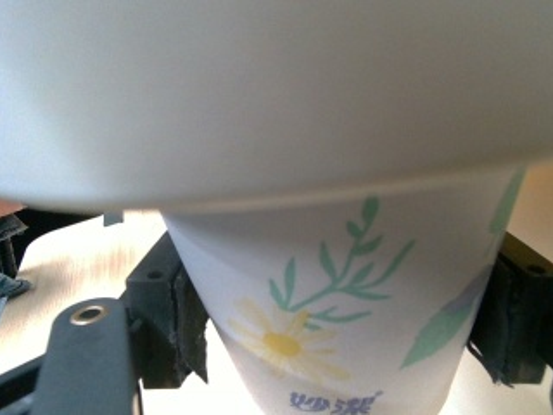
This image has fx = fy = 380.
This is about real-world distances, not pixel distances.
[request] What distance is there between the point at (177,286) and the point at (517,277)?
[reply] That's roughly 2.6in.
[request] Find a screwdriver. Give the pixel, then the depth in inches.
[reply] I can't answer that: there isn't a screwdriver in the photo.
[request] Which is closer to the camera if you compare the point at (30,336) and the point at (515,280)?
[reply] I'd say the point at (515,280).
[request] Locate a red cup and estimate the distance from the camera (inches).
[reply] This photo doesn't show any red cup.
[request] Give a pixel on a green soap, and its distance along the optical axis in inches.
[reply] I can't answer that: there isn't a green soap in the photo.
